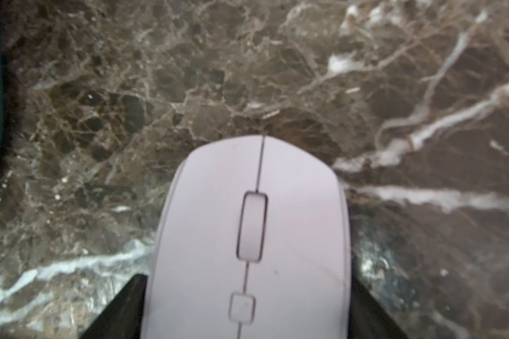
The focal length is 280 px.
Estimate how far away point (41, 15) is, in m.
0.109
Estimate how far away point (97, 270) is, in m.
0.109
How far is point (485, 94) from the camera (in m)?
0.092
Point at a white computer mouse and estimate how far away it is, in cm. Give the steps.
Location: (250, 283)
Endpoints: (154, 257), (350, 257)
Apparent span = 350 - 154 = 196 px
Actual span: about 5.4 cm
Depth = focal length * actual span / apparent span = 280 * 5.4 / 196 = 7.7 cm
